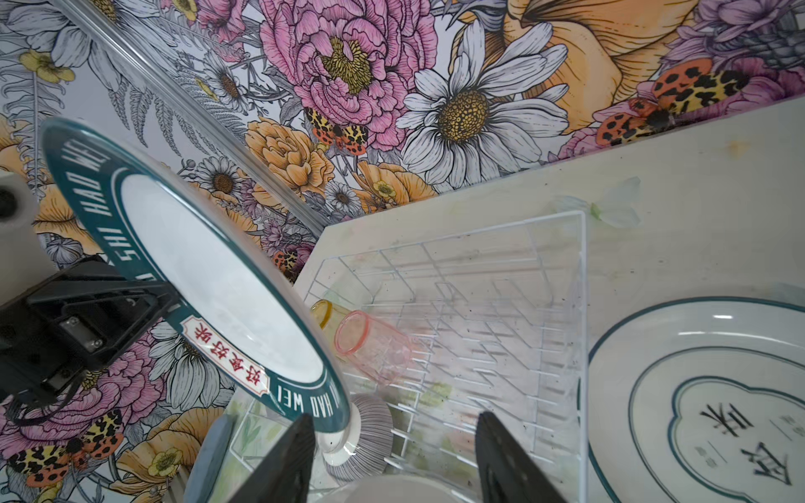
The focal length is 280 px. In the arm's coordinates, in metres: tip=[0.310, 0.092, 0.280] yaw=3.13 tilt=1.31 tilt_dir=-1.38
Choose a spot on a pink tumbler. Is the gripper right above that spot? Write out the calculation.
Pink tumbler: pixel (374, 348)
Going straight down, the gripper lands: below the image
Gap right in the image ~ -0.162 m
Gap up in the image ~ 0.161 m
Image right, in the arm's axes = (cos(yaw), sin(yaw)) = (cos(3.13), sin(3.13)) = (-1.000, 0.012)
Image up, in the arm's axes = (-sin(yaw), cos(yaw)) = (-0.012, -1.000)
Move = gap right * image right + gap up * image up = -0.162 * (-1.000, 0.012) + 0.161 * (-0.012, -1.000) = (0.160, -0.163) m
Target = tip + move = (0.310, 0.092) + (0.160, -0.163) = (0.470, -0.071) m
Distance to move = sqrt(0.160**2 + (-0.163)**2) = 0.228 m
Lined up (within 0.02 m)? 0.228 >= 0.02, so no
